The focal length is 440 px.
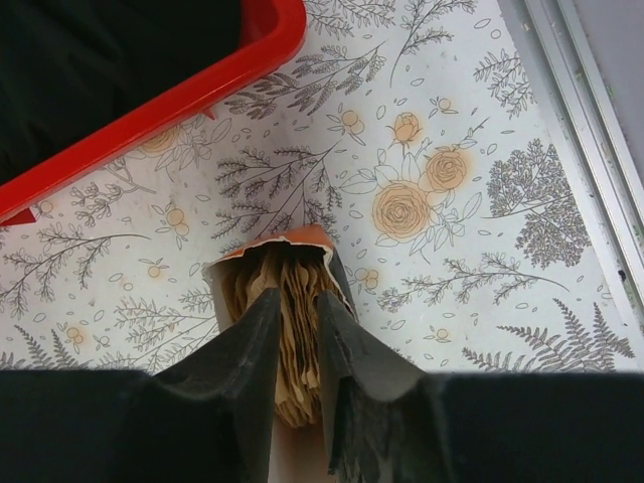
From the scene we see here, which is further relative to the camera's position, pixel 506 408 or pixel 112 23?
pixel 112 23

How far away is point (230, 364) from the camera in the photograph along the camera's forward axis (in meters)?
0.081

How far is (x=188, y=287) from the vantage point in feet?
1.004

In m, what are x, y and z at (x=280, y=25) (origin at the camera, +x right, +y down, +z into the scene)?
(-0.021, -0.106, 0.213)

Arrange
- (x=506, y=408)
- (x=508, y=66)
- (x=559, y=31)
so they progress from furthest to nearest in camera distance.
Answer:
(x=559, y=31) → (x=508, y=66) → (x=506, y=408)

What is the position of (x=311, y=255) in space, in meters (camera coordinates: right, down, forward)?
(-0.005, 0.006, 0.181)

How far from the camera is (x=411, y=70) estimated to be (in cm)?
29.3

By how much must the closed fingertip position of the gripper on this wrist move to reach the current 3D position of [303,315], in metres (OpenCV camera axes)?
(0.001, 0.010, 0.029)

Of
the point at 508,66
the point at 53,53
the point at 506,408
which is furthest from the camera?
the point at 508,66

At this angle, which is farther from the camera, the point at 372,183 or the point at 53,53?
the point at 372,183

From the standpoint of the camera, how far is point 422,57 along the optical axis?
29.2 centimetres

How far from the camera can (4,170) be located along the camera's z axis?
0.249 m

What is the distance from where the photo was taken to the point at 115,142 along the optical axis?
21.9 cm

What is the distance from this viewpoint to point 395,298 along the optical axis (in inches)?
12.16

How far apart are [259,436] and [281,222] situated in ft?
0.711

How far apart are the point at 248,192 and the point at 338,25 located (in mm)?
126

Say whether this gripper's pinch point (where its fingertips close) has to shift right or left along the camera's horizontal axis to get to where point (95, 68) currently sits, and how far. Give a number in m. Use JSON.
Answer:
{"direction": "left", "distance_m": 0.110}

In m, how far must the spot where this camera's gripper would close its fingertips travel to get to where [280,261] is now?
0.034

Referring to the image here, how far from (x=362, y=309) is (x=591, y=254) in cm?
16.2

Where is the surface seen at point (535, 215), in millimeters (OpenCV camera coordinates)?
(146, -17, 304)

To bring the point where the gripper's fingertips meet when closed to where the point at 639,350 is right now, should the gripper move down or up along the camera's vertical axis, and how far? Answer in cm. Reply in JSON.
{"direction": "down", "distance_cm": 6.0}

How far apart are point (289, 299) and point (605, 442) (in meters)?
0.151

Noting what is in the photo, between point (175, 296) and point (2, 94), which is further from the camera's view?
point (175, 296)

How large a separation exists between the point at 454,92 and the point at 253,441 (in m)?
0.273

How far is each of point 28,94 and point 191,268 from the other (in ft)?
0.467

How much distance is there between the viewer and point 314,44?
29.0cm

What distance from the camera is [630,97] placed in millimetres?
340
